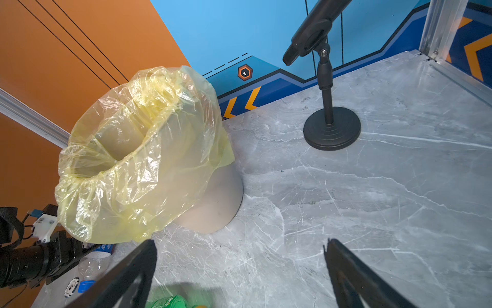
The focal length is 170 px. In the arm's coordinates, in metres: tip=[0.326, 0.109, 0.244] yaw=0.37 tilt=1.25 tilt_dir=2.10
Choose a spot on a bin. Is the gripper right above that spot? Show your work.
Bin: at (133, 181)
Spot straight below the gripper: (308, 292)
Offset right in the image ≈ -0.124 m
Offset up in the image ≈ 0.075 m
Image right, in the arm's axes = (cos(yaw), sin(yaw)) = (cos(0.37), sin(0.37)) = (0.932, 0.362)
Image up, in the arm's axes = (-sin(yaw), cos(yaw)) = (-0.362, 0.932)
Move = offset right × image right + offset up × image up = -0.124 × (0.932, 0.362) + 0.075 × (-0.362, 0.932) = (-0.143, 0.025) m
Target = tip + move = (0.326, 0.109) + (-0.143, 0.025) = (0.183, 0.134) m
Distance to move = √((-0.143)² + 0.025²) = 0.145 m
Lined up (within 0.02 m)? 0.145 ≥ 0.02, so no
